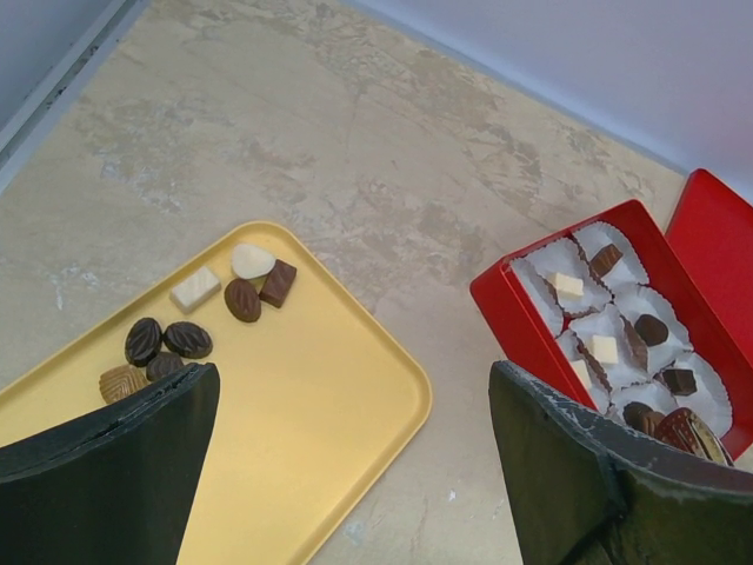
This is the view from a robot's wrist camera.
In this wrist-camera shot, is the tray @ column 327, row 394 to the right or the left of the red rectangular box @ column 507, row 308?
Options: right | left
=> left
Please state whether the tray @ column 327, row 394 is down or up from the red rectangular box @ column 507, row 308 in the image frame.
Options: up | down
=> down
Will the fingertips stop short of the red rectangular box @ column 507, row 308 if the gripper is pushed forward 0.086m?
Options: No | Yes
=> Yes
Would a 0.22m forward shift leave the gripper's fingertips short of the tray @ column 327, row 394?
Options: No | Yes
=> No
